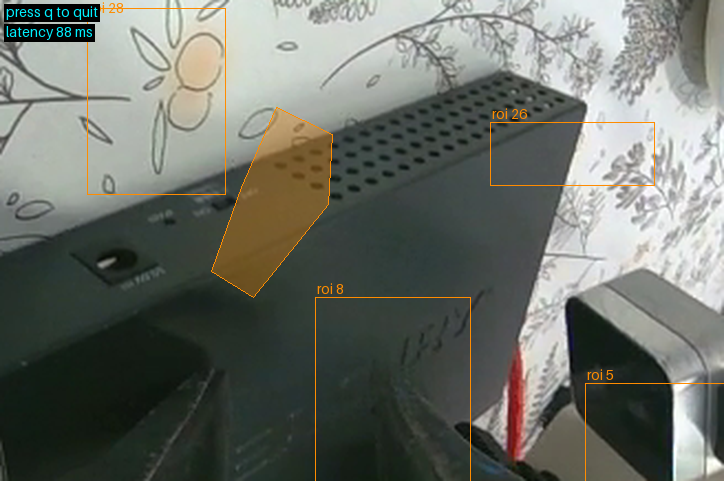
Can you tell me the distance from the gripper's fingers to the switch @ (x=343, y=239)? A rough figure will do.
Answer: 0.03 m
